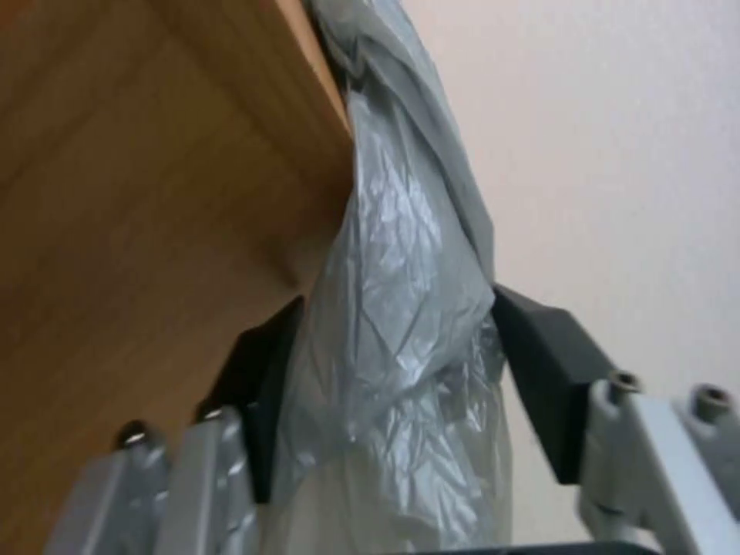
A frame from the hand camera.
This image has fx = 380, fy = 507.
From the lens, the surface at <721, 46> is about 318 mm away.
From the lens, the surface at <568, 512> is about 301 mm away.
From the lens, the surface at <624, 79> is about 336 mm away.
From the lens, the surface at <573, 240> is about 330 mm away.
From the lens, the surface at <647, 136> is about 324 mm away.
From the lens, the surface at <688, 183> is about 311 mm away.
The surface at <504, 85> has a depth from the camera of 366 mm.
